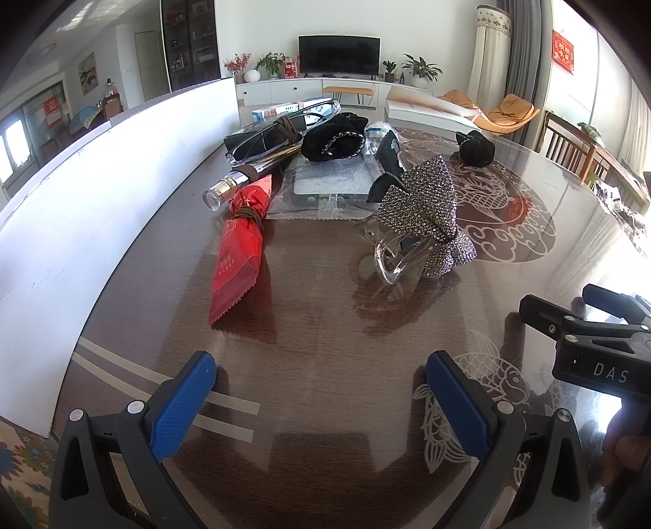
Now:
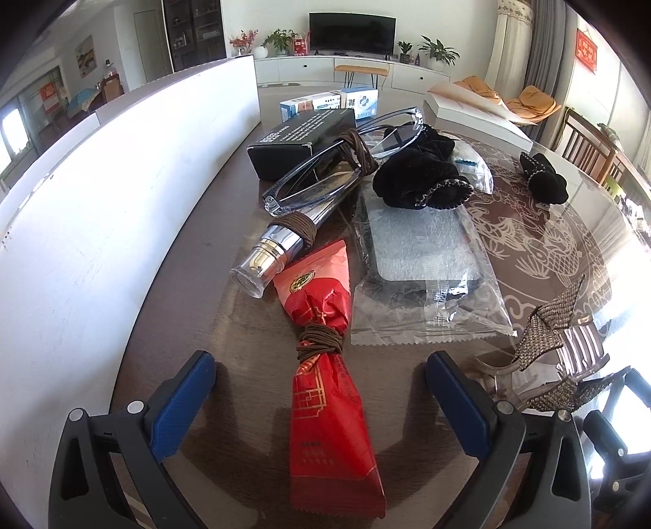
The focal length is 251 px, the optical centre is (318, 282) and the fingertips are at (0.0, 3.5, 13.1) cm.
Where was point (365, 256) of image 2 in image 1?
[291, 190]
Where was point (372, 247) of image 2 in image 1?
[294, 181]
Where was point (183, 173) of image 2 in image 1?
[181, 152]
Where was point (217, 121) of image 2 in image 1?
[203, 125]
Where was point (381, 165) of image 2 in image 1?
[304, 135]
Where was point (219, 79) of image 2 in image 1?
[206, 96]
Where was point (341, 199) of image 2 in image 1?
[280, 160]
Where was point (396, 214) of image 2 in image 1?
[315, 165]
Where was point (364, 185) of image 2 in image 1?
[298, 153]
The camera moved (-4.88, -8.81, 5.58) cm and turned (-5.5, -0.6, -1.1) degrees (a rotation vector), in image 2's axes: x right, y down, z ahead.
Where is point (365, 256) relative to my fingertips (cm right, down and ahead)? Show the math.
Same point in image 1: (291, 190)
Lens distortion: small
With the camera's turn undone = (291, 190) rotated by (5.5, 0.6, 1.1) degrees = (295, 161)
Parallax in y = 161 − 256 = -95 px
Pixels from centre = 161 − 282 = -121 px
Depth = (focal length × move down − pixels from centre × move ahead) ÷ parallax = (251 × (-8.81) − (-121) × 5.58) ÷ (-95) = (-2211.31 − (-675.18)) ÷ (-95) = -1536.13 ÷ (-95) = 16.2 cm
Right of the camera = (x − centre x) × depth ÷ focal length = (365 − 318) × 16.2 ÷ 251 = 3.0 cm
Down from the camera = (y − centre y) × depth ÷ focal length = (256 − 282) × 16.2 ÷ 251 = -1.7 cm
Offset = (right, down, depth) − fingertips = (3.0, -1.7, 16.2) − (0.0, 3.5, 13.1) = (3.0, -5.2, 3.1) cm
Would the fingertips close on that exact spot? no
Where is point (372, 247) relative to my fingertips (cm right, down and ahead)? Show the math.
Same point in image 1: (294, 181)
Lens distortion: too large to triangulate
Estimated depth ≈ 14.4 cm
Right of the camera = (x − centre x) × depth ÷ focal length = (372 − 318) × 14.4 ÷ 251 = 3.1 cm
Down from the camera = (y − centre y) × depth ÷ focal length = (247 − 282) × 14.4 ÷ 251 = -2.0 cm
Offset = (right, down, depth) − fingertips = (3.1, -2.0, 14.4) − (0.0, 3.5, 13.1) = (3.1, -5.5, 1.3) cm
Would the fingertips close on that exact spot? no
